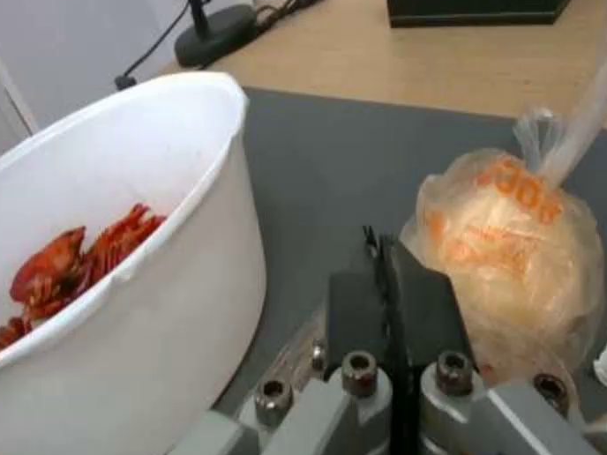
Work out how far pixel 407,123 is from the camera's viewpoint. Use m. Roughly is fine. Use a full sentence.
From the lens, pixel 407,123 is about 0.38 m away.
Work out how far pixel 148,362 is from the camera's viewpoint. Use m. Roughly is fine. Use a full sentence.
From the lens, pixel 148,362 is about 0.20 m away.
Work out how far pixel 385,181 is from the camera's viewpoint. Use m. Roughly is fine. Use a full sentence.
From the lens, pixel 385,181 is about 0.33 m away.
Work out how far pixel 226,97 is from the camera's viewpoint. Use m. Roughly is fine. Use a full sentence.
From the lens, pixel 226,97 is about 0.29 m away.
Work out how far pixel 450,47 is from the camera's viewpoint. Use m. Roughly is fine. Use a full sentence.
From the lens, pixel 450,47 is about 0.47 m away.
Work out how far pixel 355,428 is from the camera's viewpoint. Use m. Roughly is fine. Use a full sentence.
From the lens, pixel 355,428 is about 0.08 m away.
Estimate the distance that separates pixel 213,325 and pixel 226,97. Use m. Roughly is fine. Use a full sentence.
Measured point to point, pixel 213,325 and pixel 226,97 are 0.12 m apart.
